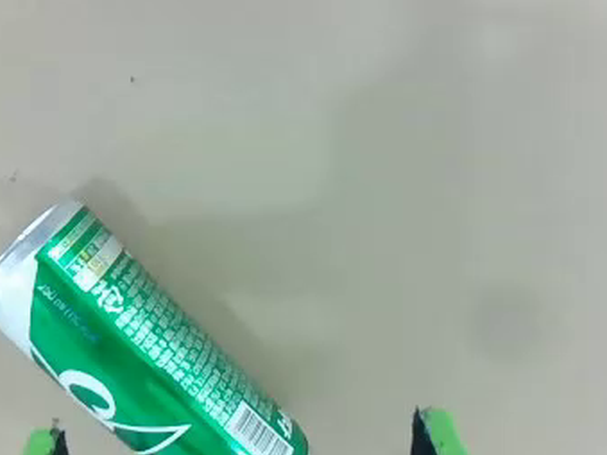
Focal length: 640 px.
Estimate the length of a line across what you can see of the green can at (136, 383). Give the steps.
Real size ≈ 4.8 cm
Edges: (100, 420), (196, 324)
Size in pixels = √((196 - 100)² + (420 - 324)²) = 136 px
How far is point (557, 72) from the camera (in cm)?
21.9
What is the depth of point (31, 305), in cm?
19.6
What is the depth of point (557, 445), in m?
0.276
